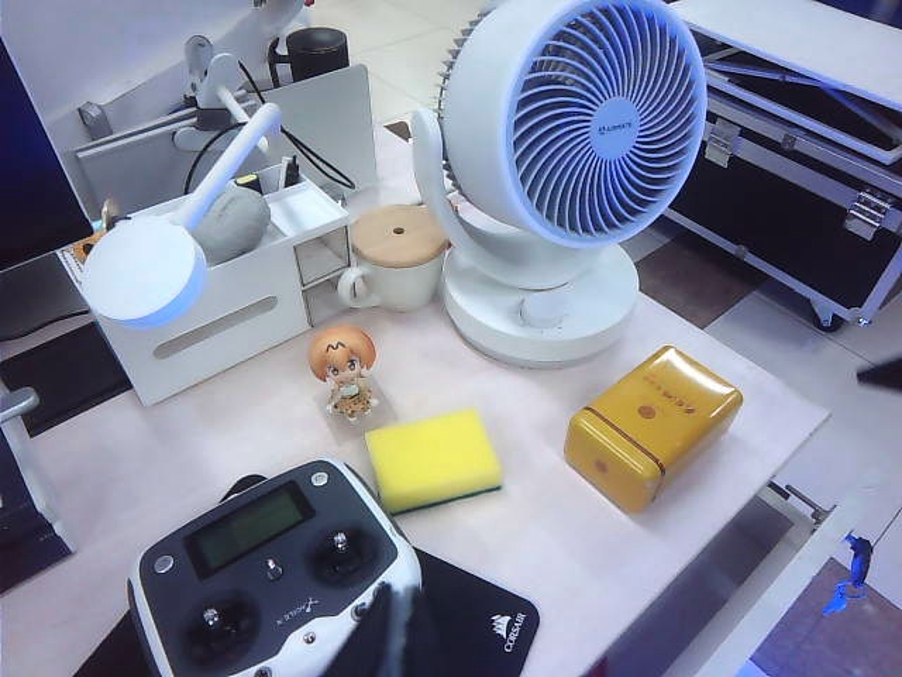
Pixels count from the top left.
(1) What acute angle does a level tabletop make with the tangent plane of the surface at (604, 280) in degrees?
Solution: 2°
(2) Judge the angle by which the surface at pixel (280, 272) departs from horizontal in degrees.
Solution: 89°
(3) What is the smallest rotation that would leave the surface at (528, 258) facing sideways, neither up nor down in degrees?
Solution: 57°
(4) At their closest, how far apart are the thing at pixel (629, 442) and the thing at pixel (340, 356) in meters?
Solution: 0.169 m
